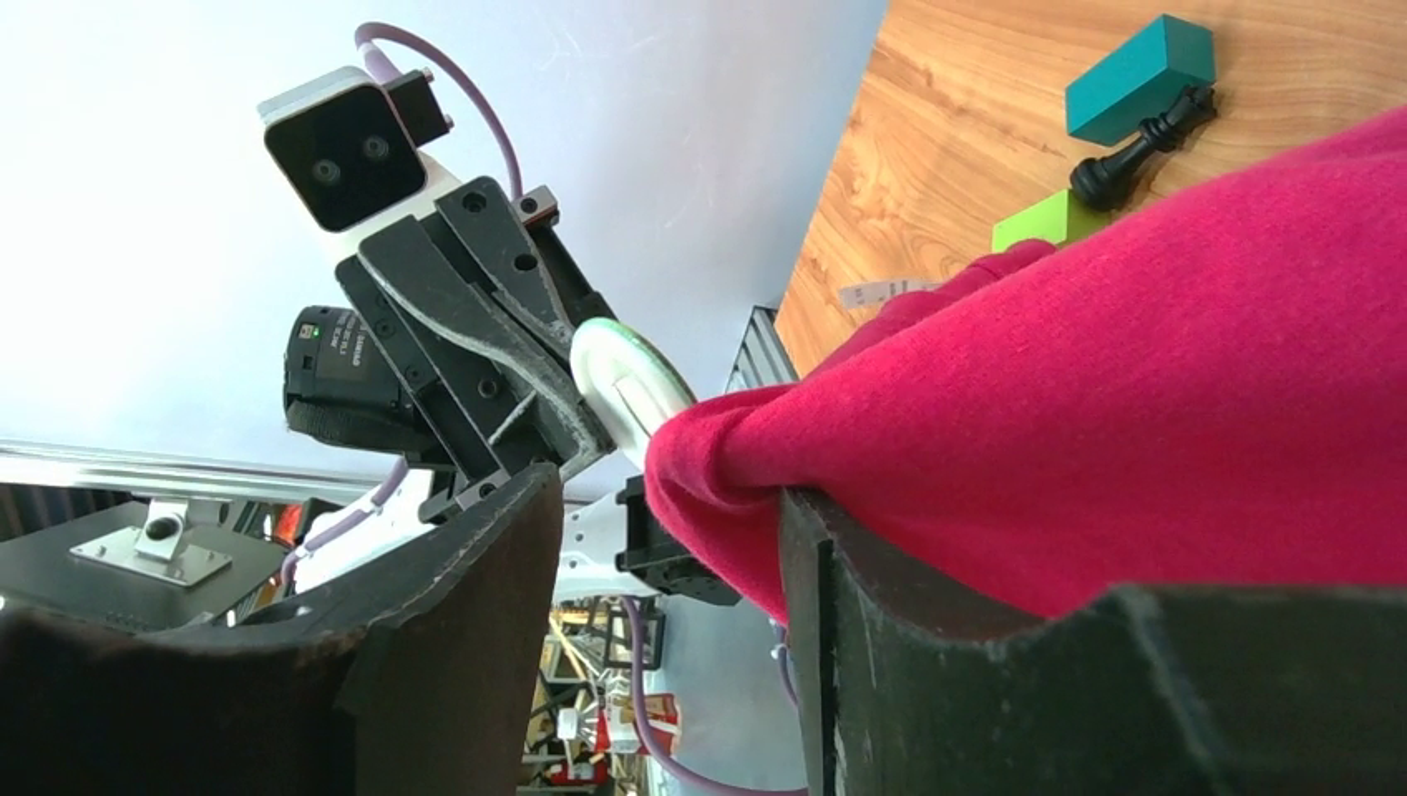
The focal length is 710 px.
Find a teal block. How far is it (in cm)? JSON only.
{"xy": [1125, 90], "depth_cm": 28.6}
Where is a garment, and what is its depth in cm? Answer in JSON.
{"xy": [1105, 415], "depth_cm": 10.8}
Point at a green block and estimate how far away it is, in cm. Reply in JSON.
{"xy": [1057, 219], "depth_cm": 31.5}
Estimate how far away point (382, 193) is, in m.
0.249
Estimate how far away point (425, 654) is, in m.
0.076
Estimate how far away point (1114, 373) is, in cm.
10.7
